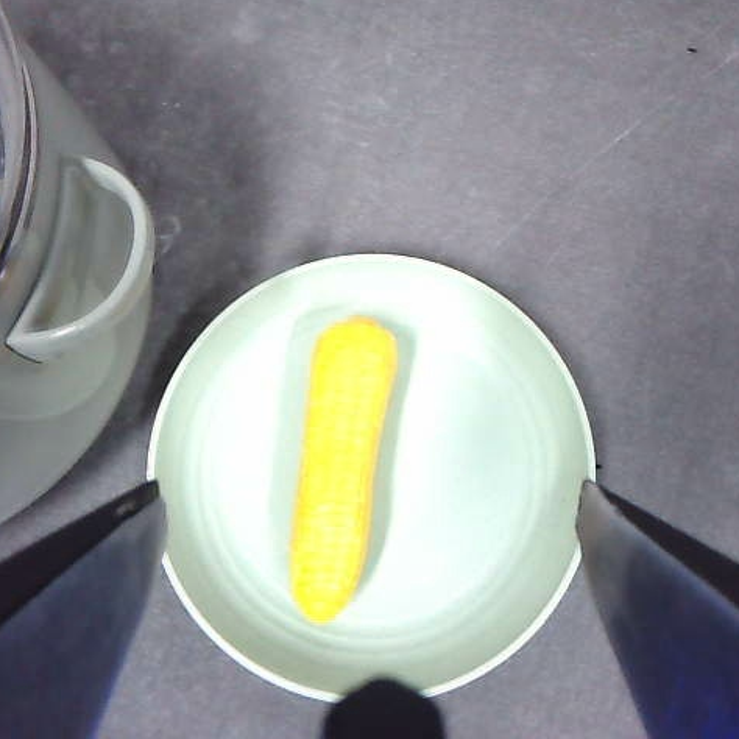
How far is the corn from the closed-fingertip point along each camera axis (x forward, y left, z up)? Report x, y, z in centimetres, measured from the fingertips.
(17.1, 1.3, -1.6)
